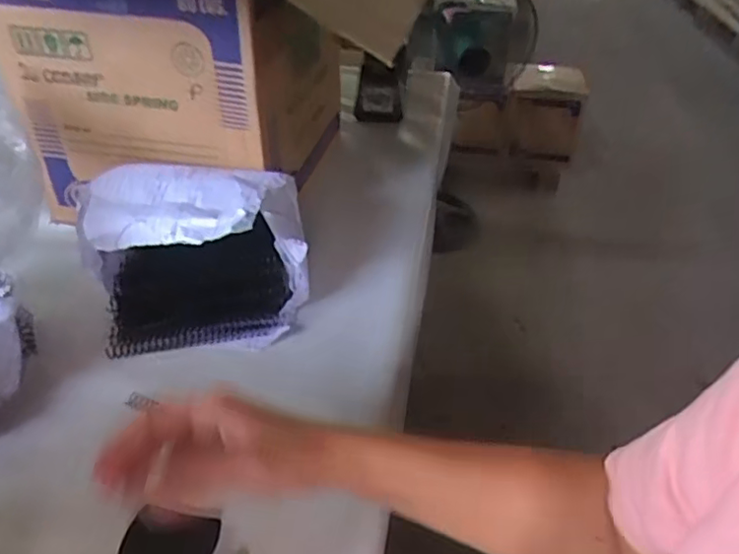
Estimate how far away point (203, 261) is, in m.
0.514
